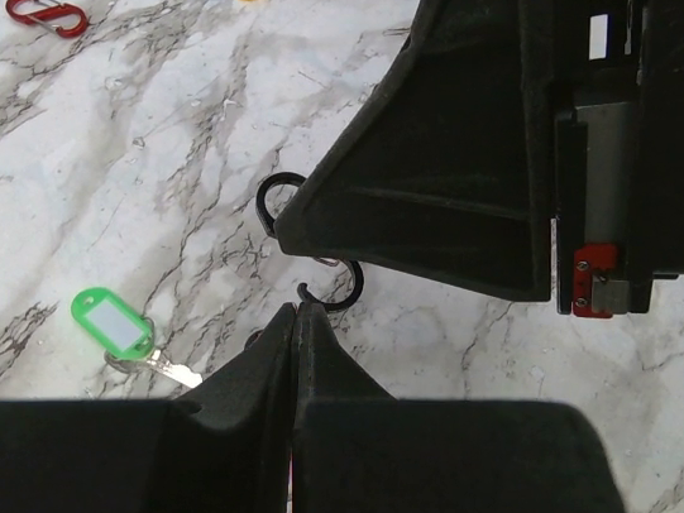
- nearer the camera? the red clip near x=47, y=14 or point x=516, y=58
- point x=516, y=58
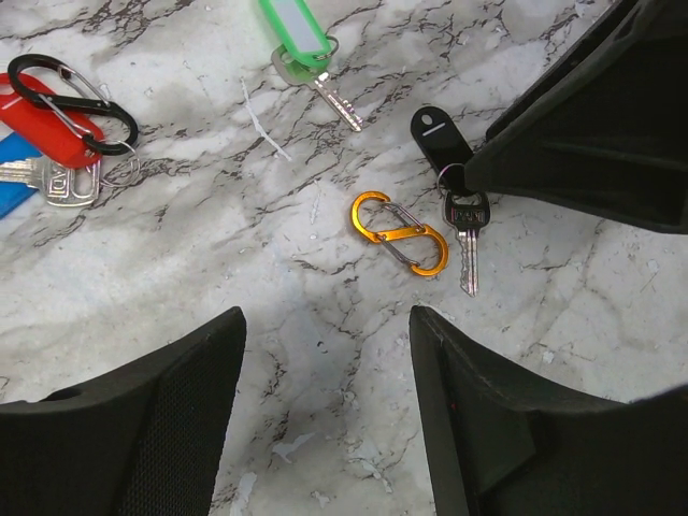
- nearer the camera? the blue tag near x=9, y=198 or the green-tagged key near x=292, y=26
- the blue tag
